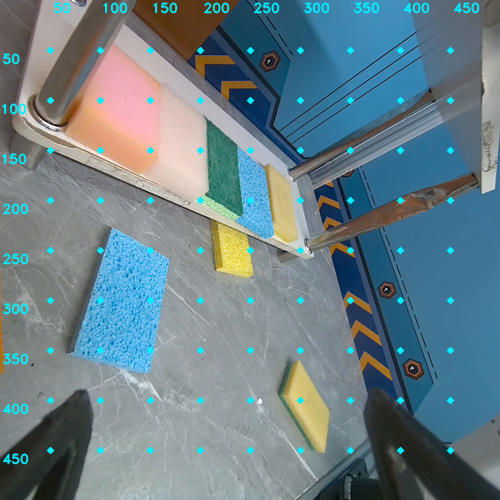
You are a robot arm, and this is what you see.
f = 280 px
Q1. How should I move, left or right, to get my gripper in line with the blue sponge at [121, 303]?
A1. left

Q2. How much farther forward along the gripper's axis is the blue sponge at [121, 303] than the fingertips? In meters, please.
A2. 0.163

